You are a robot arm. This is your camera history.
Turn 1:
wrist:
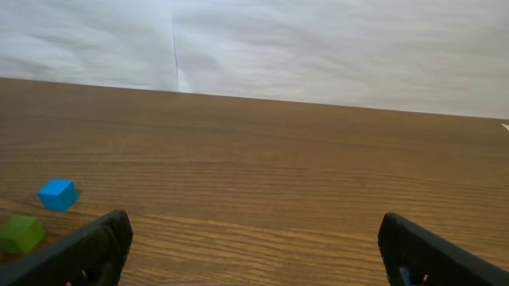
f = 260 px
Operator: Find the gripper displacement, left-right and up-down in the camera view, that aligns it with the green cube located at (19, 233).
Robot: 23.2 cm to the left, then 12.2 cm down.
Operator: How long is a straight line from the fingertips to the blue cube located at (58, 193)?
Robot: 31.1 cm.
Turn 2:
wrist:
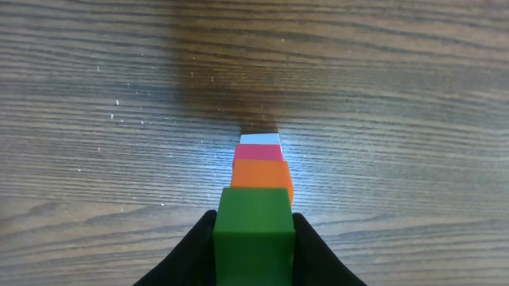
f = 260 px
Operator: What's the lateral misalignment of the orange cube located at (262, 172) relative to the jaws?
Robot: 0.3 cm to the right.
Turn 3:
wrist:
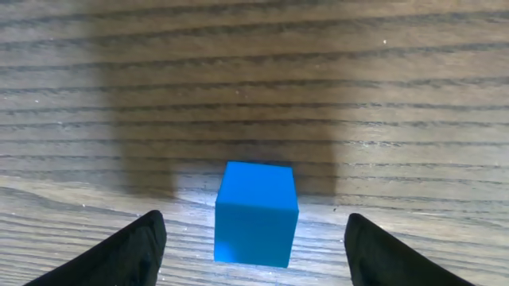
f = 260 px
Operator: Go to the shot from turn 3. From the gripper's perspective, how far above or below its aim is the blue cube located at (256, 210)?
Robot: 1.8 cm up.
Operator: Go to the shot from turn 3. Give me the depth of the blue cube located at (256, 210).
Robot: 8.1 cm.
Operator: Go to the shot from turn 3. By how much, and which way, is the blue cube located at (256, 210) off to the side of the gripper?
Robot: 0.1 cm to the right.
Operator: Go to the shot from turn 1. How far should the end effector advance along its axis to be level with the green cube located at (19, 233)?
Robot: 10.5 cm.
